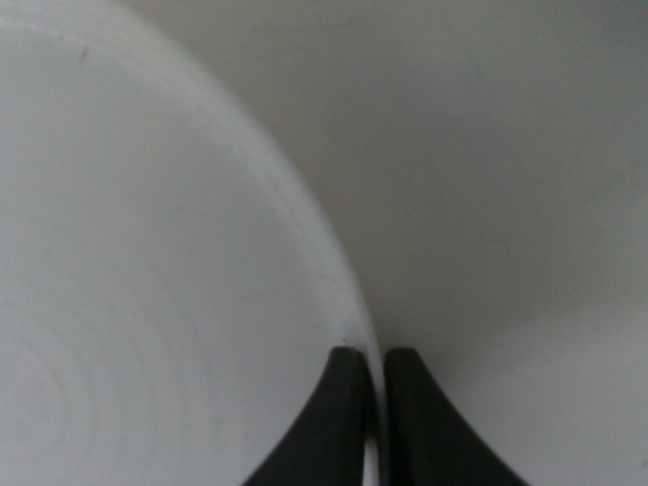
- What's the camera depth reading for the spot at pixel (18, 305)? A rough figure will do. Say it as you would aloud.
- Five inches.
- Distance between the spot at pixel (501, 83) and the spot at pixel (227, 444) please
A rough figure will do. Say it as you would aloud.
- Three inches.
- Is the separation between the spot at pixel (132, 124) and the camera under 2 inches? (yes/no)
- No.
- Measured from the camera, is the spot at pixel (501, 83) farther than the spot at pixel (227, 444)? (yes/no)
- No.
- what depth is the spot at pixel (328, 305) at
A rough figure will do. Say it as you would aloud.
- Five inches.
- How much distance separates the camera from the spot at pixel (392, 137)? A rough figure will do. Say it as you would aloud.
- Four inches.
- Quick one: depth of the spot at pixel (220, 60)? A rough figure will do. Say it as you would aloud.
- Four inches.
- Measure the straight-line distance from the spot at pixel (18, 305) to the spot at pixel (392, 137). A rough figure will do. Say it as you would aloud.
- Three inches.
